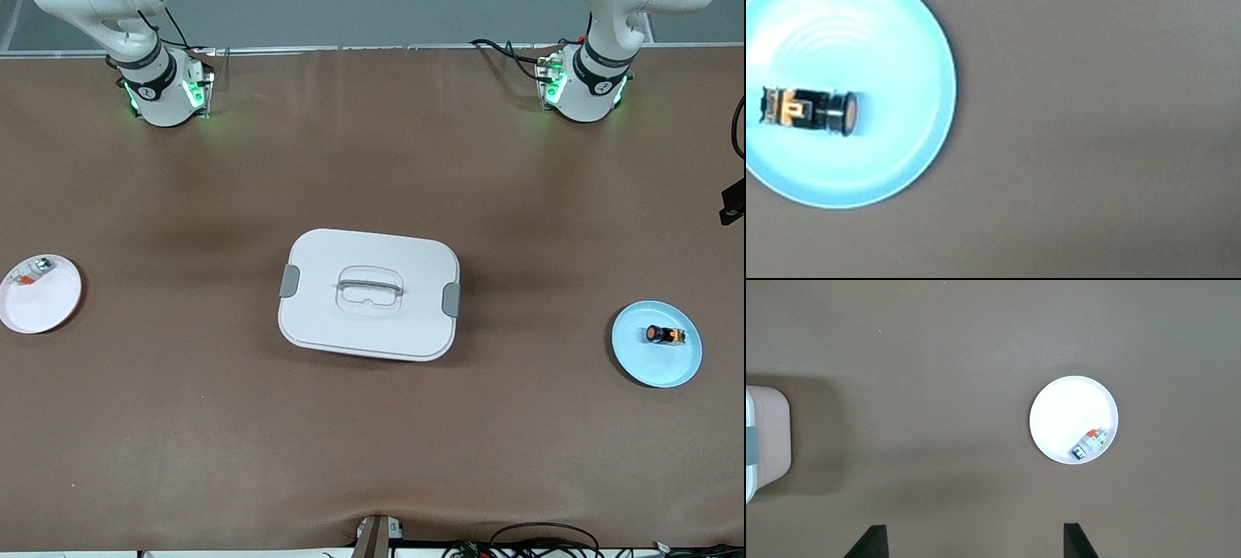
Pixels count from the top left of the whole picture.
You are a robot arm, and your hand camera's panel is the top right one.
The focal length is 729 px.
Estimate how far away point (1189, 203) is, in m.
0.582
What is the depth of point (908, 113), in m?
0.571
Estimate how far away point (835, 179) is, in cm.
58.4
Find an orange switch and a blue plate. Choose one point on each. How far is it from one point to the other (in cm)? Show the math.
Orange switch: pixel (812, 109), depth ~ 54.1 cm
Blue plate: pixel (831, 25), depth ~ 56.2 cm
Gap across the image ~ 6.9 cm
Depth gap = 56.2 - 54.1 = 2.1 cm
Total distance = sqrt(gap across the image**2 + depth gap**2) = sqrt(6.9**2 + 2.1**2) = 7.2 cm
